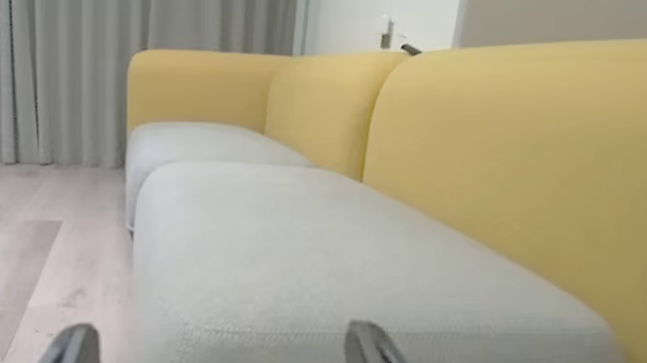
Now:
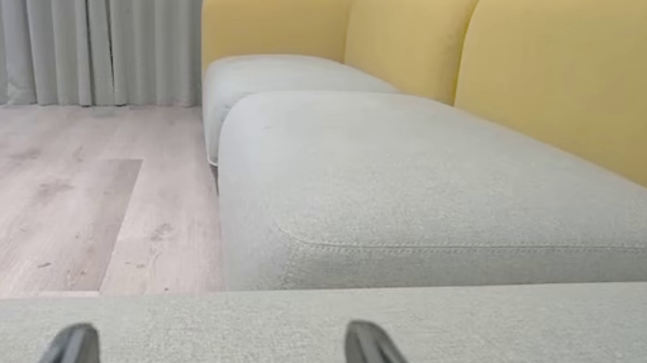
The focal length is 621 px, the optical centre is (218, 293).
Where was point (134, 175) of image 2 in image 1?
[52, 237]
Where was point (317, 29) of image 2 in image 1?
[238, 99]
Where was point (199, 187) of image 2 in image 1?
[118, 252]
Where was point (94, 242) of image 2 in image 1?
[3, 308]
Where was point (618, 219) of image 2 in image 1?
[503, 304]
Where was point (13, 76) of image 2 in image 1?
out of view
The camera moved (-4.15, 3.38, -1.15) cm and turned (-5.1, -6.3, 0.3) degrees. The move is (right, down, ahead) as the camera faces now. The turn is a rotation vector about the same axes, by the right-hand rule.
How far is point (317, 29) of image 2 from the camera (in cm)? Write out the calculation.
In image 1: (238, 99)
Lens distortion: small
Corrected for the turn = (238, 99) rotated by (5.1, 6.3, -0.3) degrees = (308, 34)
Parallax in x = 308 - 317 = -9 px, too small to triangulate
Estimated depth ≈ 272.8 cm
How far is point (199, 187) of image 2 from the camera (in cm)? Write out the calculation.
In image 1: (118, 252)
Lens distortion: small
Corrected for the turn = (118, 252) rotated by (5.1, 6.3, -0.3) degrees = (186, 197)
Parallax in x = 186 - 199 = -13 px
Pixels from centre = 186 - 218 = -32 px
Depth = (focal length * move right - pixels from centre * move ahead) / parallax = (621 * (-4.15) - (-32) * (-1.15)) / (-13) = (-2577.15 - 36.8) / (-13) = -2613.95 / (-13) = 201.1 cm
